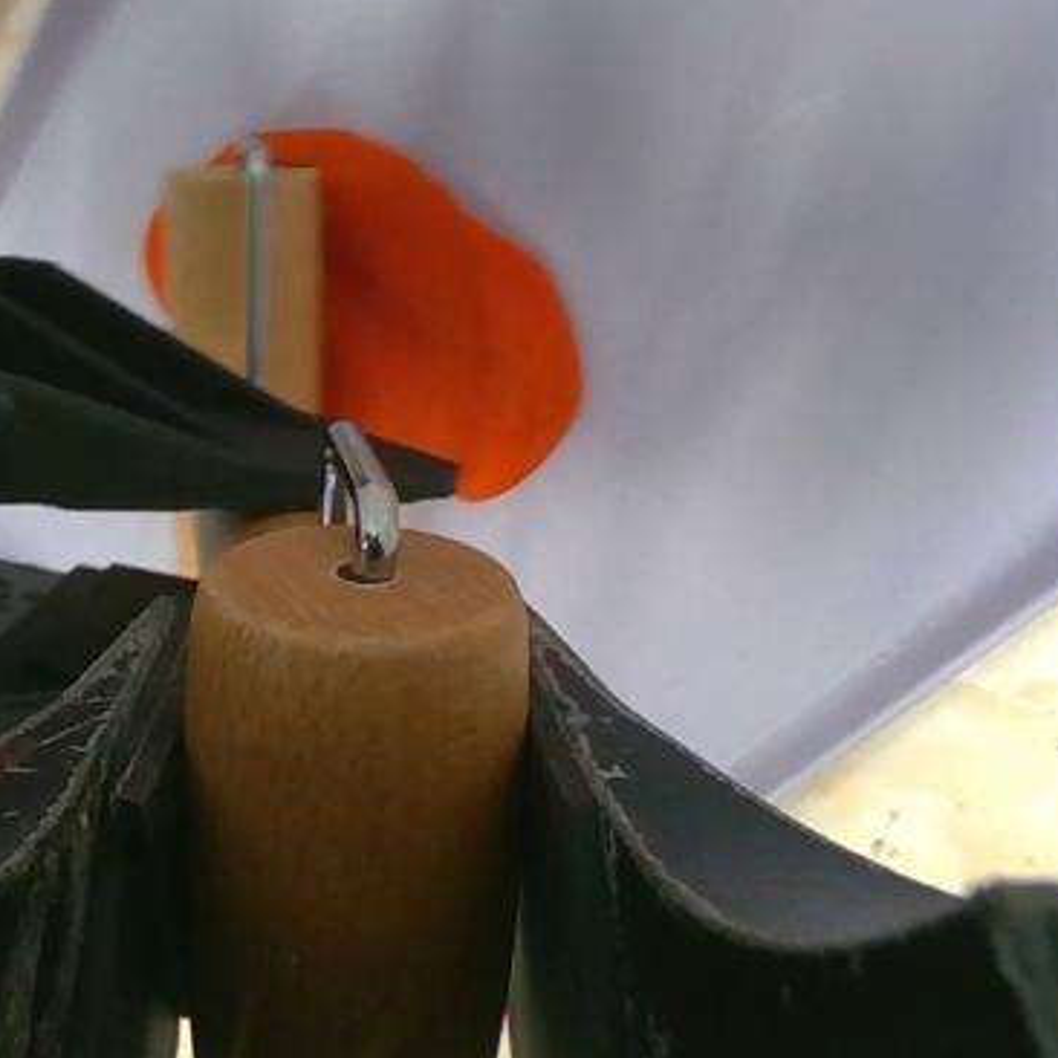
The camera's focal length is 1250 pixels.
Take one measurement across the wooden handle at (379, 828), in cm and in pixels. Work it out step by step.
Actual size ≈ 2.7 cm
Edges: (192, 828), (513, 828)
Size in the image = 513 - 192 = 321 px
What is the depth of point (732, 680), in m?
0.25
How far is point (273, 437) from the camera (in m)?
0.18
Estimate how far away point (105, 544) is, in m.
0.33
